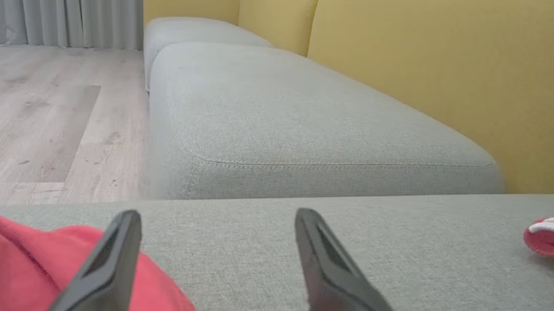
[request] How much farther than the surface at (x=362, y=46) is the surface at (x=125, y=45) from the camera in centimetres? Just the number.
[reply] 204.8
[request] How far back from the lens is the yellow backrest at (x=501, y=63) in centimetres? Just the number.
[reply] 79.0
[request] How much deeper does the surface at (x=471, y=268) sit in the image than the surface at (x=329, y=274) in centimetres? Just the number.
[reply] 20.3
[request] which one closer to camera, the surface at (x=451, y=123) or the surface at (x=158, y=36)?
[reply] surface at (x=451, y=123)
[request] depth of the surface at (x=113, y=9)
(in centimetres) Just the number.
[reply] 316.0
[request] How far is the yellow backrest at (x=501, y=63) away from the surface at (x=451, y=123) in centimetres? Just the number.
[reply] 14.9
